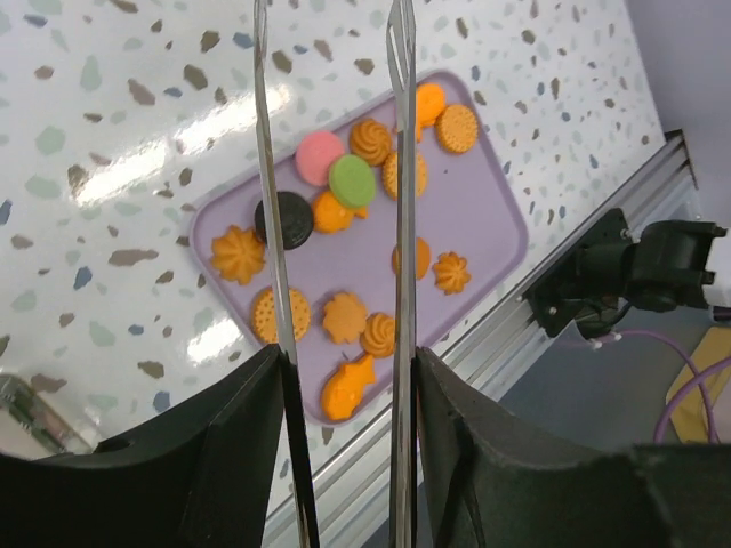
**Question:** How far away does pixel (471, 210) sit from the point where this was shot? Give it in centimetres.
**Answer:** 45.9 centimetres.

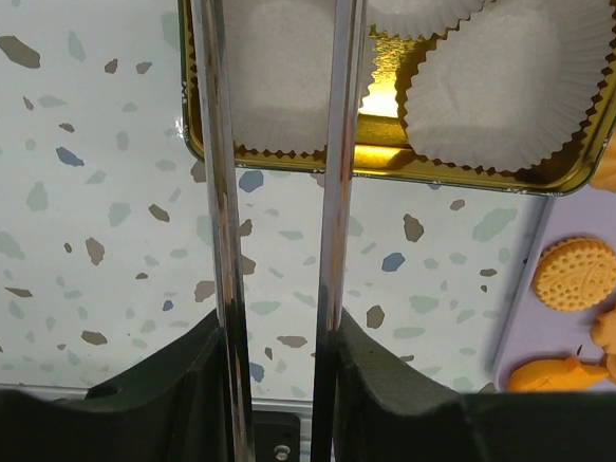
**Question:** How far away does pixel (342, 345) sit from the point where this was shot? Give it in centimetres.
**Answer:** 9.9 centimetres.

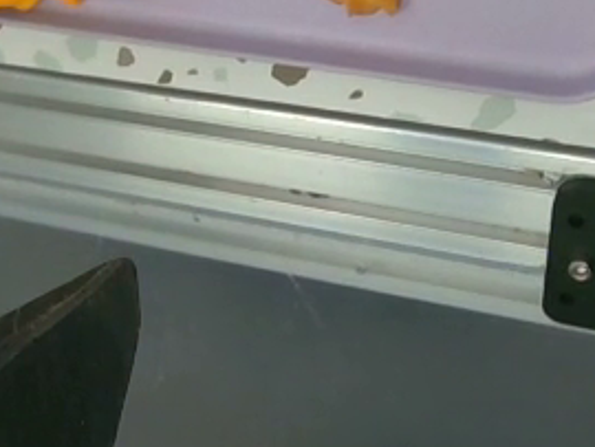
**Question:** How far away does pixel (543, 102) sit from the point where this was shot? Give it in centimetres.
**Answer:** 30.9 centimetres.

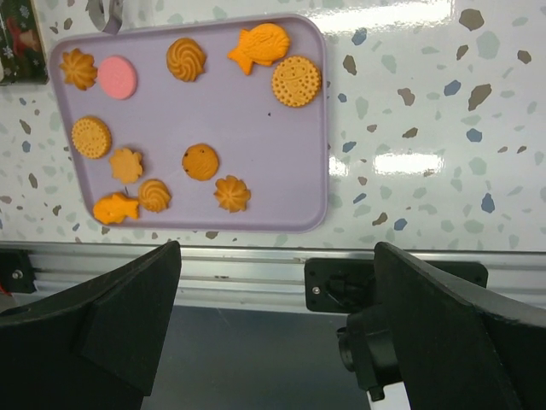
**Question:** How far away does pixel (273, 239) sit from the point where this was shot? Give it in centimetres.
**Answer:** 40.4 centimetres.

